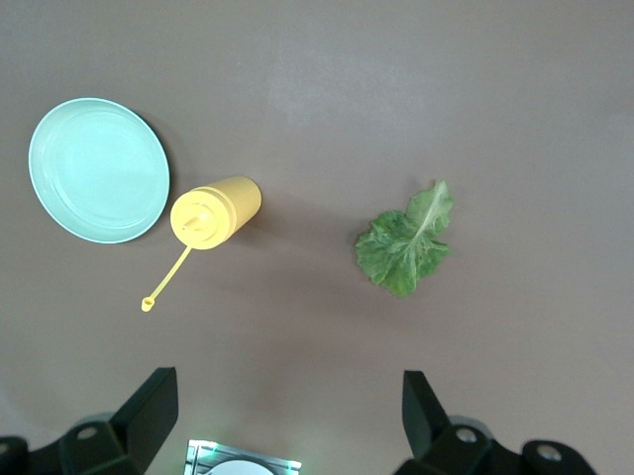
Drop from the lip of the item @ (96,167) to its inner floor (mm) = 16
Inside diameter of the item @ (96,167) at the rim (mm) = 187
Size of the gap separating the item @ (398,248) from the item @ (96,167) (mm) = 273
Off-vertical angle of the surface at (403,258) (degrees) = 85
